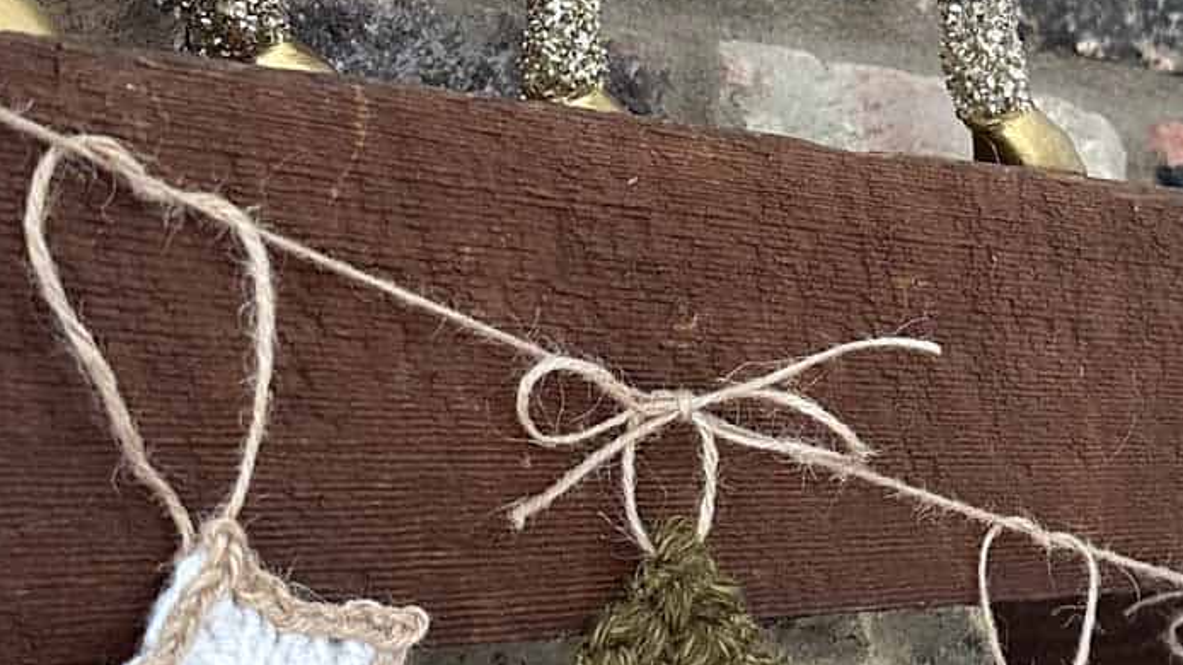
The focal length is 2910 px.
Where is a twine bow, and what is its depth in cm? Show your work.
Location: (699, 418)
Edges: (536, 442), (940, 348)
Apparent span = sqrt((940 - 536)^2 + (442 - 348)^2) = 415 px
Physical span: about 9.1 cm
Distance = focal length * physical span / apparent span = 2910 * 9.1 / 415 = 63.8 cm
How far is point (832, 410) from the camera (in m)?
0.669
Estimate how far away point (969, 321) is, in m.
0.692
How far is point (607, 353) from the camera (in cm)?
63.0
